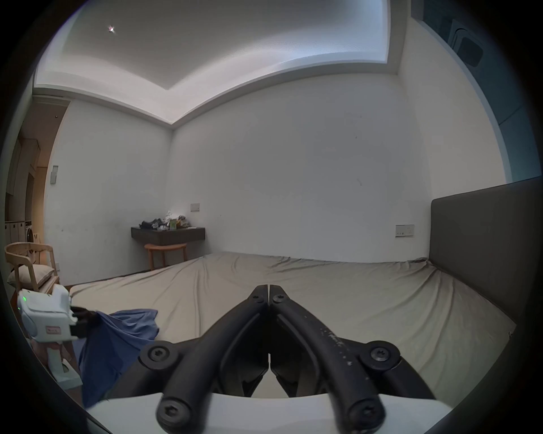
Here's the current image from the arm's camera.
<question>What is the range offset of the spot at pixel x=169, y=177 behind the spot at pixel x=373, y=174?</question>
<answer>1020 mm</answer>
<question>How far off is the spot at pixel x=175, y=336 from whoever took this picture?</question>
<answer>360 mm</answer>
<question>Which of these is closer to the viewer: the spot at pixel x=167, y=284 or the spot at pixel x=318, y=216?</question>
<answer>The spot at pixel x=167, y=284</answer>
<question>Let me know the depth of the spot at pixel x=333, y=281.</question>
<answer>835 mm</answer>
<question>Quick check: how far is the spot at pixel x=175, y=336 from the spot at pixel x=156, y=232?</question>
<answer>1222 mm</answer>
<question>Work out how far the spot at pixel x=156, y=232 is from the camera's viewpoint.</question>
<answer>1268 mm</answer>
